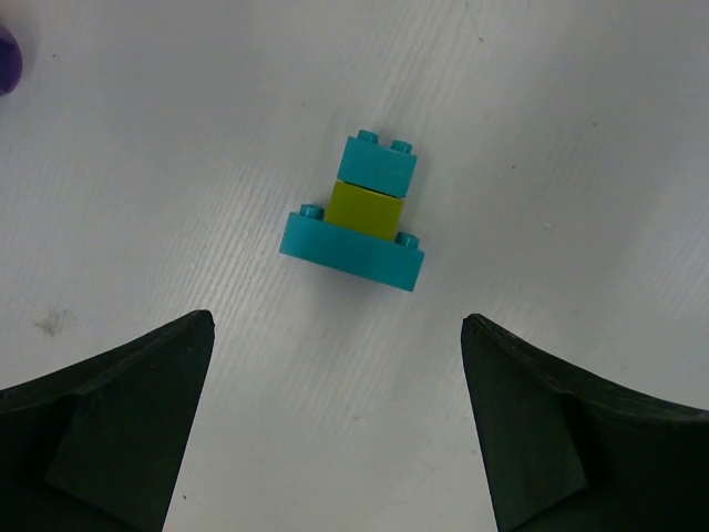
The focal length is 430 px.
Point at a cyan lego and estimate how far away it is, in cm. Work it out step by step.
Pixel: (374, 166)
Endpoints: (343, 153), (412, 173)
Size in the image = √((412 − 343)² + (173 − 153)²) = 72 px
Real size ≈ 3.1 cm
Distance from the camera = focal length × real size ÷ size in the image = 430 × 3.1 ÷ 72 = 18.5 cm
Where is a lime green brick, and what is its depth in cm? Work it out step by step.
Pixel: (366, 211)
Endpoints: (330, 201), (397, 220)
Size in the image = √((397 − 330)² + (220 − 201)²) = 70 px
Real size ≈ 3.1 cm
Distance from the camera = focal length × real size ÷ size in the image = 430 × 3.1 ÷ 70 = 19.0 cm
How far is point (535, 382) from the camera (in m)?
0.09
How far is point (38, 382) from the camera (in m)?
0.09
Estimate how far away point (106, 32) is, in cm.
21.3
